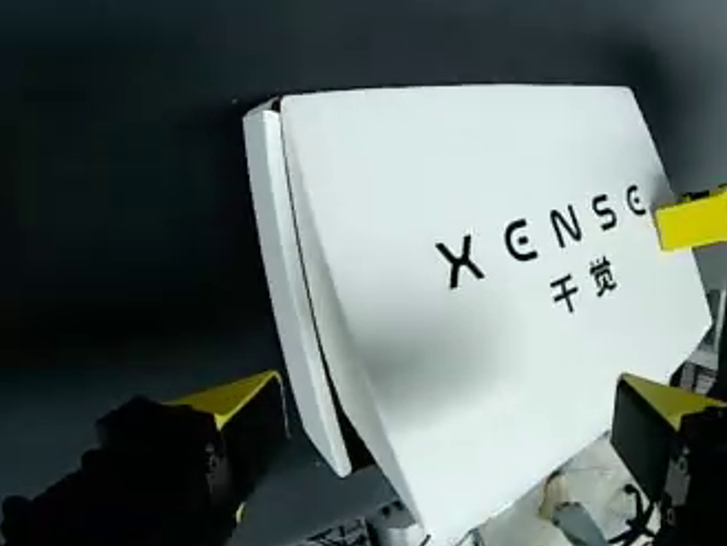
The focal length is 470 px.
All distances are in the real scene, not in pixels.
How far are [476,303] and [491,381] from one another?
2.5 centimetres

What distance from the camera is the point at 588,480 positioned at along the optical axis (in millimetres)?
1980

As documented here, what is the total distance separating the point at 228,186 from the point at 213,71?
0.044m

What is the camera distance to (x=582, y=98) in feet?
0.599

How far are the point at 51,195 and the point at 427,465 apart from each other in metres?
0.154

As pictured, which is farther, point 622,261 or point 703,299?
point 703,299

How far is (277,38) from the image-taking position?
164 mm

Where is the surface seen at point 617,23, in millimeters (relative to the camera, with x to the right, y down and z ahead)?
(168, -168, 248)

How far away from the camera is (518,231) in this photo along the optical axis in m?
0.152

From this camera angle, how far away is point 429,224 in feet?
0.458

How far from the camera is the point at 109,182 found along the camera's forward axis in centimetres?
15.1

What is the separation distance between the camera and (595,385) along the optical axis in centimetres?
15.2

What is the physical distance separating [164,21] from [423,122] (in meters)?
0.104

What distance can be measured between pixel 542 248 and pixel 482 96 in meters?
0.060

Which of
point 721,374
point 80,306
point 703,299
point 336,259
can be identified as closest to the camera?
point 336,259

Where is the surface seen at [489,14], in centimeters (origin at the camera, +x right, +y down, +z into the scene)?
(6.0, -13.0, 20.3)

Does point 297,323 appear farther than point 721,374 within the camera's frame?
No

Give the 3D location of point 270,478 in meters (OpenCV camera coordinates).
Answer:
(-0.048, 0.100, 0.211)

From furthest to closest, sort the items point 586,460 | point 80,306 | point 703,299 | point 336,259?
point 586,460 > point 703,299 > point 80,306 > point 336,259

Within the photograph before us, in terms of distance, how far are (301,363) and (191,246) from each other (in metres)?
0.063

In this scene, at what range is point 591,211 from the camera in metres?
0.168

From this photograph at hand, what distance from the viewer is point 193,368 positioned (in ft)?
0.601
